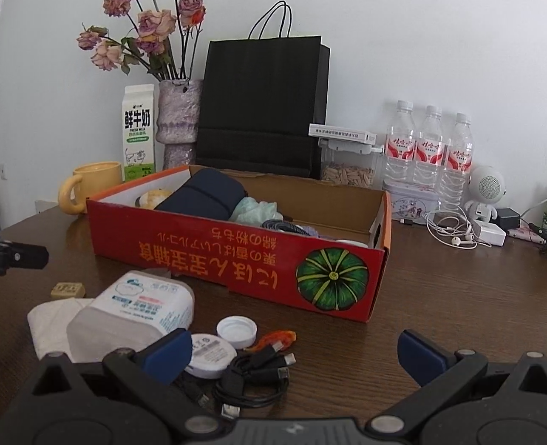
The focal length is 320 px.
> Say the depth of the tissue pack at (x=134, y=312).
The depth is 17.9cm.
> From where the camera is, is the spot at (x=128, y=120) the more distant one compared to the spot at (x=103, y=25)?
No.
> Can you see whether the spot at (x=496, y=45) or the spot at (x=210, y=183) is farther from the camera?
My answer is the spot at (x=496, y=45).
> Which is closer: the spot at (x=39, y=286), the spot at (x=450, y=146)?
That would be the spot at (x=39, y=286).
